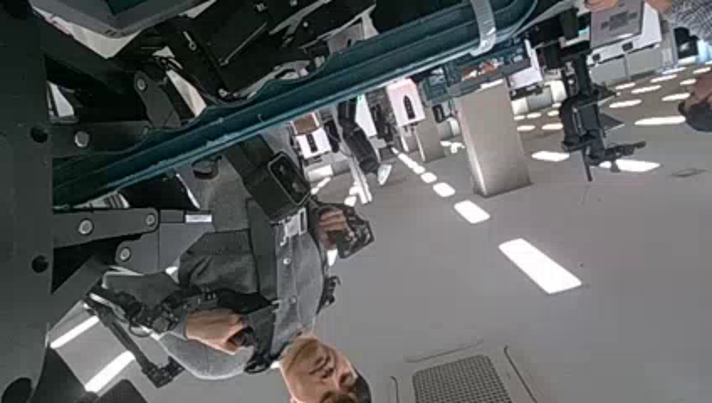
Q: Can you see whether the spot at pixel (x=617, y=251) or the spot at pixel (x=649, y=368) is farther from the camera? Answer in JSON.
A: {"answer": "spot at pixel (x=617, y=251)"}
Q: Checking: how far is the spot at pixel (x=539, y=249) from my camera right now? I need it in m. Answer in JSON.
A: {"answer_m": 3.59}
Q: Which one's further back, the spot at pixel (x=554, y=281) or the spot at pixel (x=472, y=365)? Answer in JSON.
A: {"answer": "spot at pixel (x=554, y=281)"}
Q: How far apart, point to point, are the spot at pixel (x=554, y=281) and the spot at pixel (x=649, y=368)? I need it in m. Answer in JSON.
A: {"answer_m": 1.12}
Q: Estimate how far from the lens the spot at pixel (x=662, y=318) is. I need it in m. Answer in JSON.
A: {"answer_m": 2.19}
Q: How far off is the spot at pixel (x=605, y=37) from whoever took this picture? I need it in m. Answer in JSON.
A: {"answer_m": 1.75}
